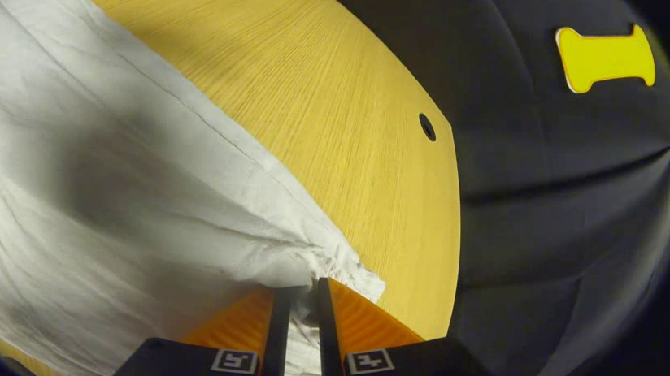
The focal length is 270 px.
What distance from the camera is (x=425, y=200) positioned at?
12.38 inches

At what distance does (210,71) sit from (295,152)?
0.086m

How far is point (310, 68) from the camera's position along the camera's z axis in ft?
0.703

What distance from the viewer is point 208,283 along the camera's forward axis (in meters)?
0.107

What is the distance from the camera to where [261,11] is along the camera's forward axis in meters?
0.188

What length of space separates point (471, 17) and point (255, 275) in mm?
467

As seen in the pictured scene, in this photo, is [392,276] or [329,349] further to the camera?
[392,276]

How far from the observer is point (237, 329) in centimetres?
8.6

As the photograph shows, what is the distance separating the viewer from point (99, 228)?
7.6 cm

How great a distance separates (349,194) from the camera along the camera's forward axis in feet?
0.673

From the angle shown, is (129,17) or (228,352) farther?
(129,17)

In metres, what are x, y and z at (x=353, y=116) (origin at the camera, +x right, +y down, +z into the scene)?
(0.019, -0.077, 0.240)

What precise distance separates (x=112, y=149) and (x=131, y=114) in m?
0.022

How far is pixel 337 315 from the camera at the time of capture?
0.351 ft

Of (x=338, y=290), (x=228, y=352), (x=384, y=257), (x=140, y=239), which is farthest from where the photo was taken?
(x=384, y=257)

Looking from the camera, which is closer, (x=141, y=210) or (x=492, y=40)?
(x=141, y=210)

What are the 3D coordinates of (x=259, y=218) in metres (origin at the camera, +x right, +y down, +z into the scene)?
(-0.039, 0.019, 0.130)

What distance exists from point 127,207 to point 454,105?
1.914ft

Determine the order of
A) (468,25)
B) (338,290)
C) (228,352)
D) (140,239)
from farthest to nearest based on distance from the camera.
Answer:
(468,25)
(338,290)
(140,239)
(228,352)

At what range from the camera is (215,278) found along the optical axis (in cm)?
11.0

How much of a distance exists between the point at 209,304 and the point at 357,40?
0.378 meters

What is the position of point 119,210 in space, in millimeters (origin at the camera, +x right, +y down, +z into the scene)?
(-93, 13, 85)

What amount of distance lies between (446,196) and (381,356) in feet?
1.173
